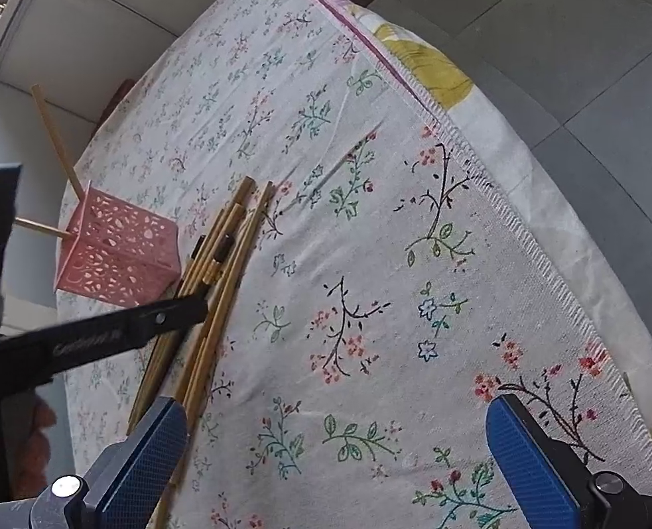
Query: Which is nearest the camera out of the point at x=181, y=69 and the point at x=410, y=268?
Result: point at x=410, y=268
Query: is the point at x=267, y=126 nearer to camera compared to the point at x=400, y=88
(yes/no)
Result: no
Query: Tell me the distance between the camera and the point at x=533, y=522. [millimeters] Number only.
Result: 71
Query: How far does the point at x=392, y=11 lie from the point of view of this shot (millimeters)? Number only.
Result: 762
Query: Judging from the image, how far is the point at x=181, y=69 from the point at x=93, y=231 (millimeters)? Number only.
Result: 361
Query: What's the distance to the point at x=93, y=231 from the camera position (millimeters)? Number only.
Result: 291
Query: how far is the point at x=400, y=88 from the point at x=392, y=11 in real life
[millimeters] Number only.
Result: 711
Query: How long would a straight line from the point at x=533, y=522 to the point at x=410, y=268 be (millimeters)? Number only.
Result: 129
